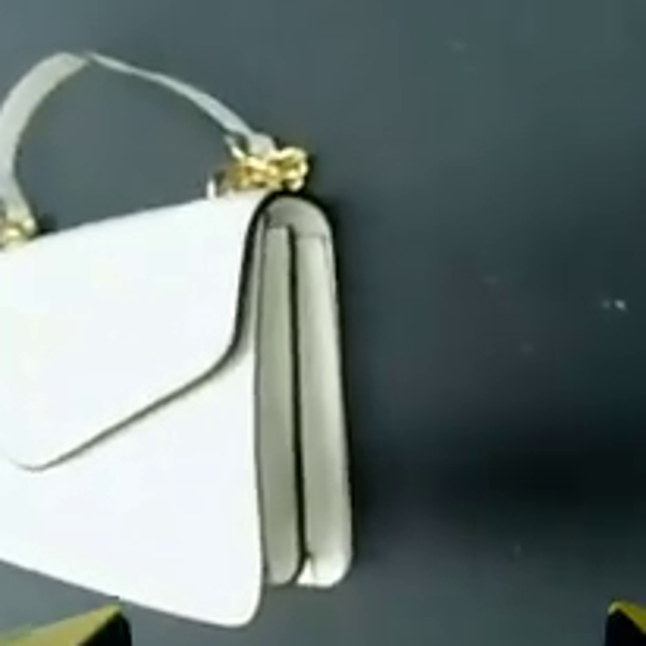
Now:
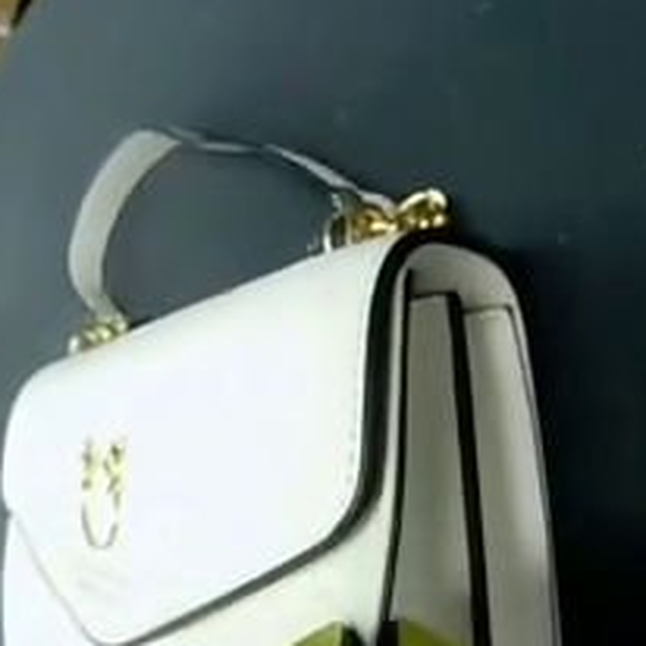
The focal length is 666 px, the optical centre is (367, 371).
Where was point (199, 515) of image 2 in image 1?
[147, 268]
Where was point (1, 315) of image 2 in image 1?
out of view
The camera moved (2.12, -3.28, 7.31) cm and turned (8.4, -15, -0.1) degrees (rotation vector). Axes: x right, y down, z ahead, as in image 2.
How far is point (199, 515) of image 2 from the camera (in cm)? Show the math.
Same point in image 1: (147, 268)
Lens distortion: too large to triangulate
Depth ≈ 13.6 cm
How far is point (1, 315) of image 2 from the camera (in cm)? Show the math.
Same point in image 1: out of view, so can't triangulate
Depth ≈ 40.6 cm
